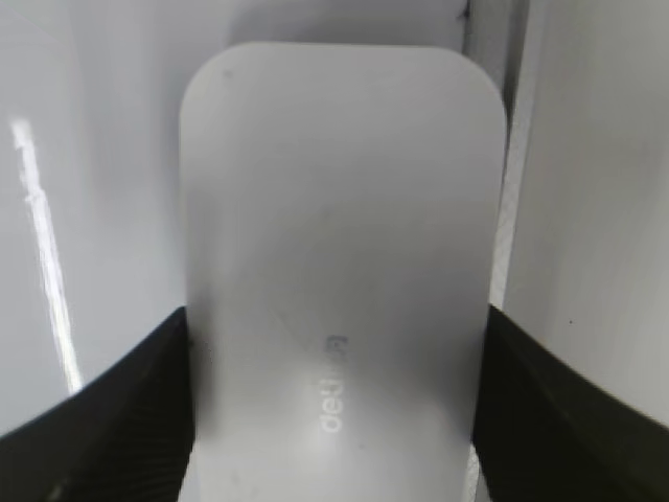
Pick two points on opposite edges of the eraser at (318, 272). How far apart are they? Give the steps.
Actual span ≈ 5.9 cm
Edge pixels: (188, 272), (489, 272)
Span in the image = 489 − 188 = 301 px
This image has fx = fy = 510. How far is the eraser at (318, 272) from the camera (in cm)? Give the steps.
Depth = focal length × actual span / span in the image = 510 × 5.9 / 301 = 10.0 cm
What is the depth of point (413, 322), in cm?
10.2
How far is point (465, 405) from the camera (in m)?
0.107
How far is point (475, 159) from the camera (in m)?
0.095
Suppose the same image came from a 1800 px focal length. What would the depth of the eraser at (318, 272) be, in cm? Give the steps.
Depth = focal length × actual span / span in the image = 1800 × 5.9 / 301 = 35.3 cm
